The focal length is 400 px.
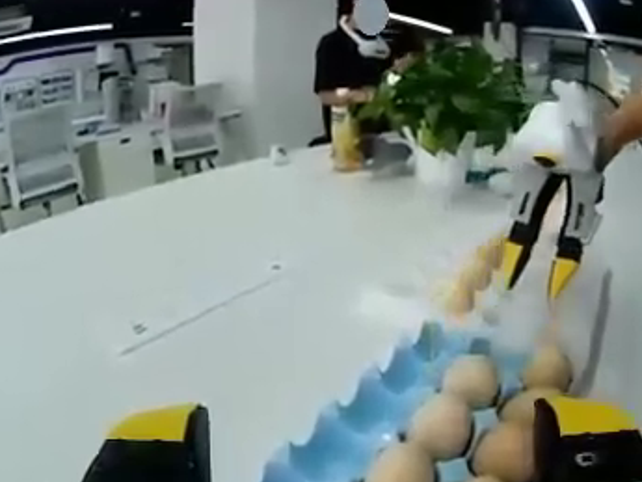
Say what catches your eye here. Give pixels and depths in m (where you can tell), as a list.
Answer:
- person (356,64)
- paper strip (200,309): 0.431 m
- white table (36,347): 0.351 m
- yellow bottle (352,138): 0.967 m
- potted plant (445,101): 0.703 m
- blue egg tray (315,462): 0.222 m

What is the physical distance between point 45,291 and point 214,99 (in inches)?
102.13

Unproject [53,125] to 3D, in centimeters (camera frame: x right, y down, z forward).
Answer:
(-166.3, -66.7, 193.0)

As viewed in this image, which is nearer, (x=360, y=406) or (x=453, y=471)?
(x=453, y=471)

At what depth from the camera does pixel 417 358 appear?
0.309 meters

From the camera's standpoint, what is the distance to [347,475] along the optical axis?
0.205 metres

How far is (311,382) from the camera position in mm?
320

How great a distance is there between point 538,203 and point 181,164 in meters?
2.627

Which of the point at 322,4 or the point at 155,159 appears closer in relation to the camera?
the point at 155,159

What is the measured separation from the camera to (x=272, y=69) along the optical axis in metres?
2.940

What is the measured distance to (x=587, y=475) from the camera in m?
0.060

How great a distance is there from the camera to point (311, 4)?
2.989m

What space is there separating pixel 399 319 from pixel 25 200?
7.750ft

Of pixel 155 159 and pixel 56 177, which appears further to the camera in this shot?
pixel 155 159

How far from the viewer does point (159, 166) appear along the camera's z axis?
252.3 cm

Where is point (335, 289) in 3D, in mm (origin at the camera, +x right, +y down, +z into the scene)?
(17, 57, 461)

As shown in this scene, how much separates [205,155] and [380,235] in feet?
7.991

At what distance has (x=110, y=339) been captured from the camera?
1.228 feet
